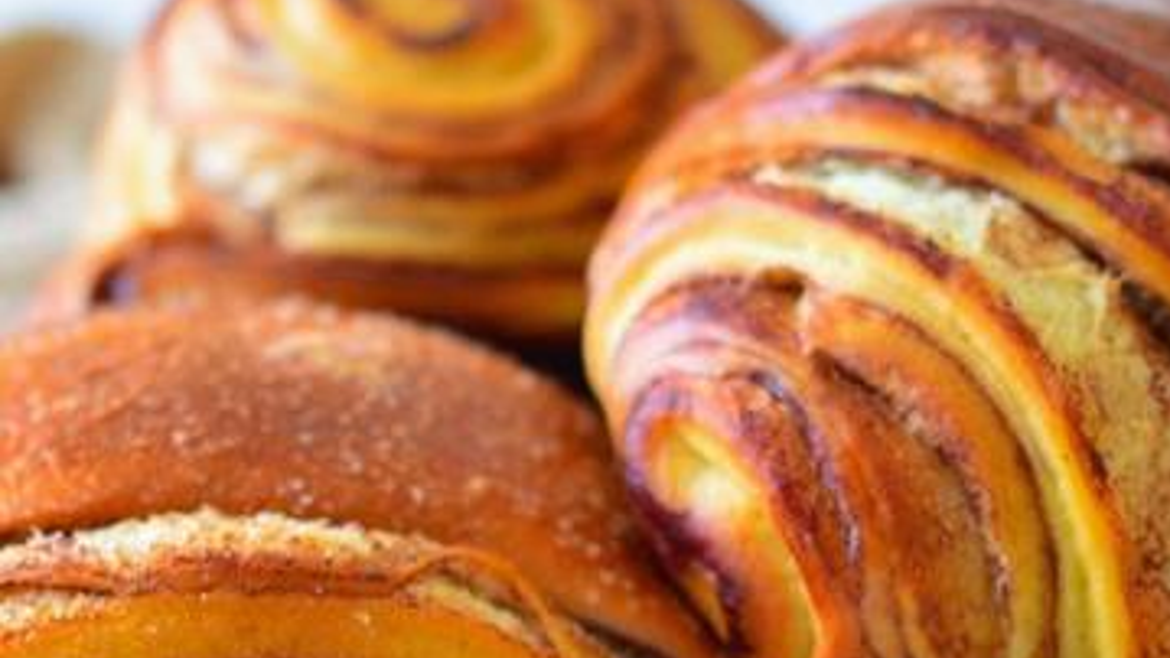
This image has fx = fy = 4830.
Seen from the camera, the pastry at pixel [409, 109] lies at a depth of 585 millimeters.
